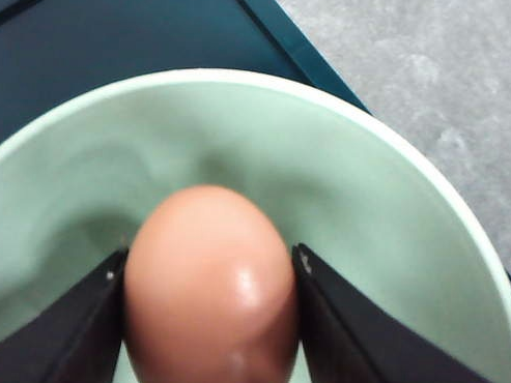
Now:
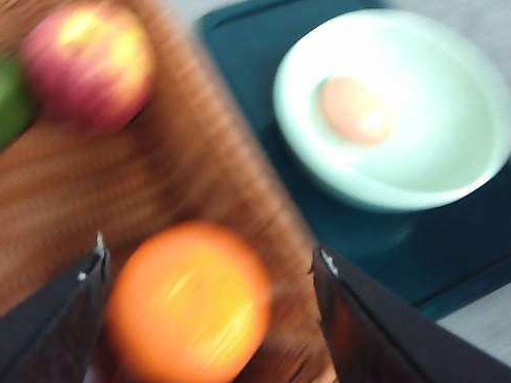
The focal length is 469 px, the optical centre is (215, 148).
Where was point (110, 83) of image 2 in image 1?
out of view
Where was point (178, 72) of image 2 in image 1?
out of view
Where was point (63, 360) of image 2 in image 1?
on the gripper
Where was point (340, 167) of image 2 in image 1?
out of view
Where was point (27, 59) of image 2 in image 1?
out of view
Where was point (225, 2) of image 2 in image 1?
out of view
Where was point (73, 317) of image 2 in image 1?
on the gripper
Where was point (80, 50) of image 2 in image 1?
out of view
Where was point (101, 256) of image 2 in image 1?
on the gripper
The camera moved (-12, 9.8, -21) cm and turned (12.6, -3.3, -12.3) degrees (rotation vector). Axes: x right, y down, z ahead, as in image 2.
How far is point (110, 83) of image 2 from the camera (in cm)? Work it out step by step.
Same point in image 1: out of view, so can't triangulate
Depth ≈ 27.1 cm
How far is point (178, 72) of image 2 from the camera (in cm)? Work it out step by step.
Same point in image 1: out of view, so can't triangulate
Depth ≈ 29.4 cm
